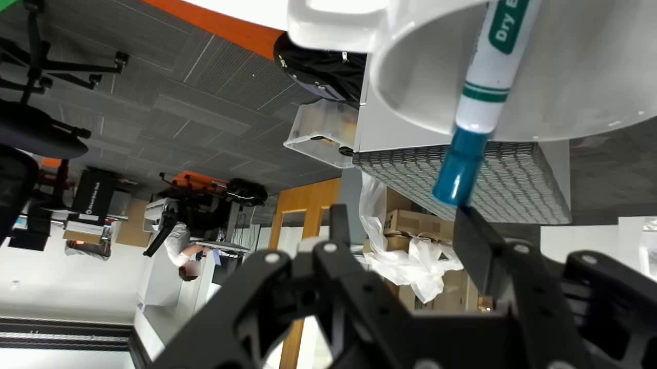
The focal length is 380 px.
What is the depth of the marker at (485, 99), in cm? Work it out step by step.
True span ≈ 1.6 cm
Edge pixels: (462, 91), (503, 105)
Span in the image = √((503 - 462)² + (105 - 91)²) = 43 px
Distance = focal length × true span / span in the image = 380 × 1.6 / 43 = 14.1 cm
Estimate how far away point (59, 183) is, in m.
1.96
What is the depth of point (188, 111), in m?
2.57
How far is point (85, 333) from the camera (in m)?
6.85
